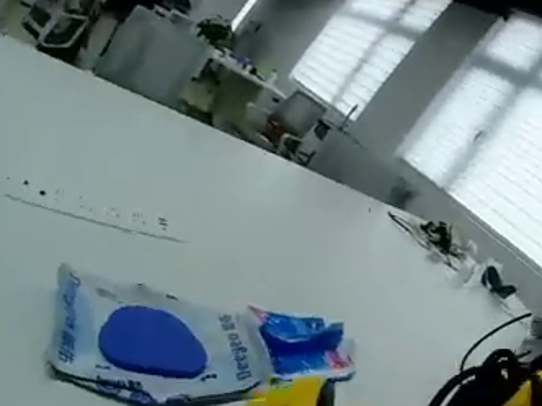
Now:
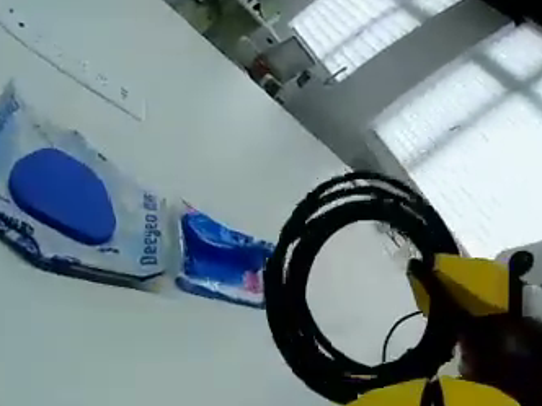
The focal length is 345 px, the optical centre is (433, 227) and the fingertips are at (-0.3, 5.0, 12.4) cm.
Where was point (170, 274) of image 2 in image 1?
[265, 379]
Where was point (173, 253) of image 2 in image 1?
[262, 360]
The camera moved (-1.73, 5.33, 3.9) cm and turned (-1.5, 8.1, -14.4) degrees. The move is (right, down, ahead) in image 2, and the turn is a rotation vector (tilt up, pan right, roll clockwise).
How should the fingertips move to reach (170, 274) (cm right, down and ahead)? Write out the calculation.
In image 1: (265, 379)
Lens distortion: too large to triangulate
Depth ≈ 23.5 cm
Right of the camera ≈ -23.0 cm
Down from the camera ≈ 4.2 cm
Offset = (right, down, depth) - fingertips = (-23.0, 4.2, 23.5) - (-0.3, 5.0, 12.4) = (-22.7, -0.8, 11.1) cm
Between the fingers? no
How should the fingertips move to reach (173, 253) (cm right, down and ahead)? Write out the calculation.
In image 1: (262, 360)
Lens distortion: too large to triangulate
Depth ≈ 23.1 cm
Right of the camera ≈ -22.0 cm
Down from the camera ≈ 2.2 cm
Offset = (right, down, depth) - fingertips = (-22.0, 2.2, 23.1) - (-0.3, 5.0, 12.4) = (-21.7, -2.8, 10.7) cm
Between the fingers? no
